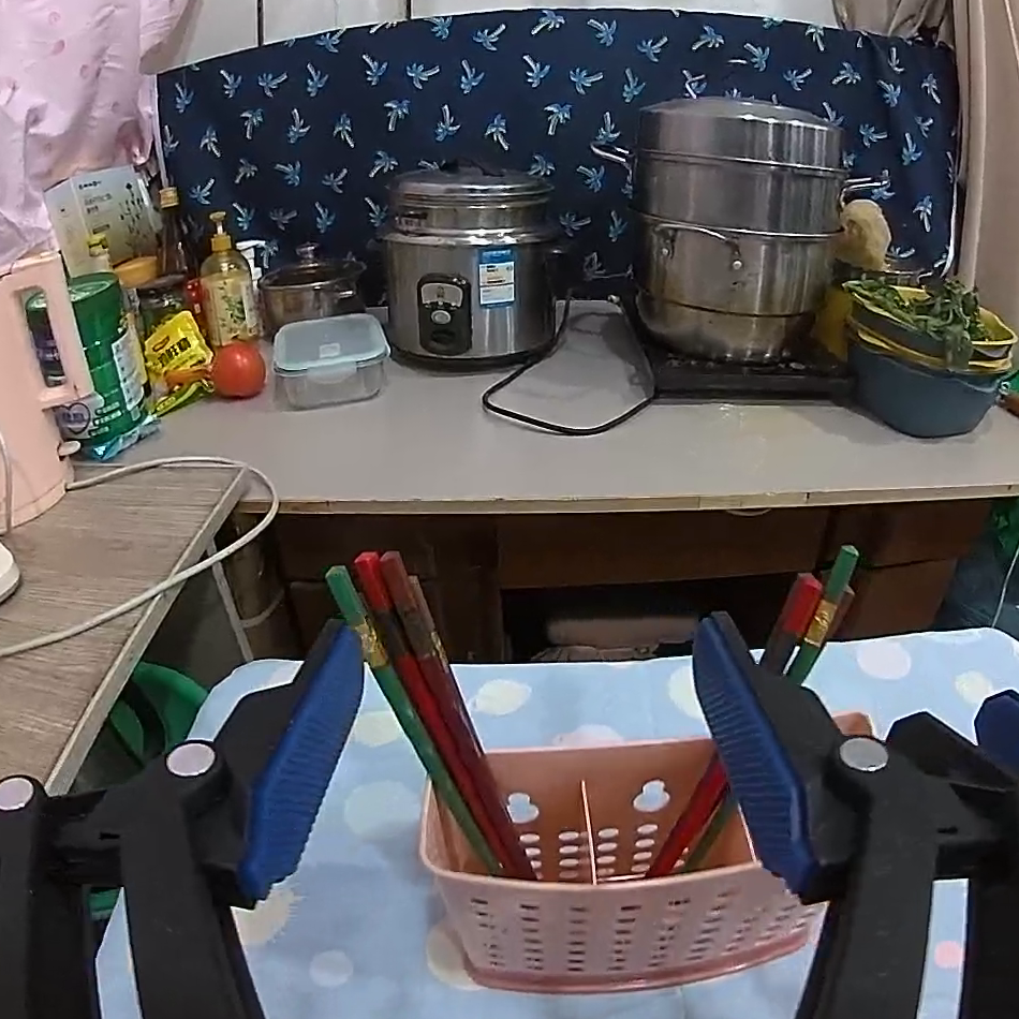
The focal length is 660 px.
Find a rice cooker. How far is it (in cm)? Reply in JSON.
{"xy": [472, 272], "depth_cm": 82.9}
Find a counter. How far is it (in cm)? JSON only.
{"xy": [631, 444], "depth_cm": 71.9}
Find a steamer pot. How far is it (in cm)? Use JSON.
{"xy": [727, 230], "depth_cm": 72.5}
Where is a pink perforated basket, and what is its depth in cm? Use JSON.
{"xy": [595, 873], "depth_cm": 27.9}
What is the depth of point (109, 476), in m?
0.606
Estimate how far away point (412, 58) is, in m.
0.942
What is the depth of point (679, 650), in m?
1.177
